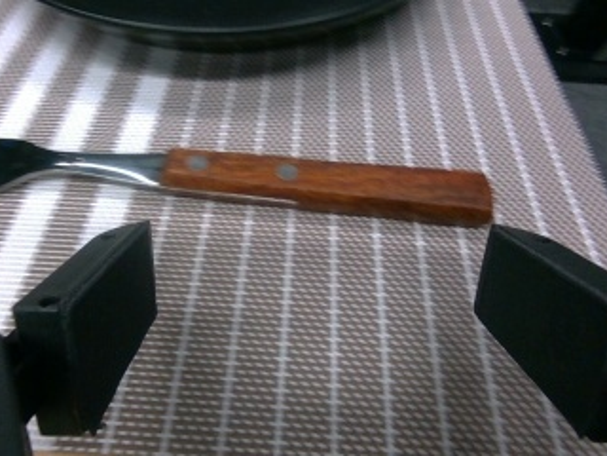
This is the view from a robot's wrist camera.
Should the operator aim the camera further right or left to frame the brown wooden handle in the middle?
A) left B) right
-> B
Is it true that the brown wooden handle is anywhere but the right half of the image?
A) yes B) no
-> B
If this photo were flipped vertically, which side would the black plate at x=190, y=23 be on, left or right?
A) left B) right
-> A
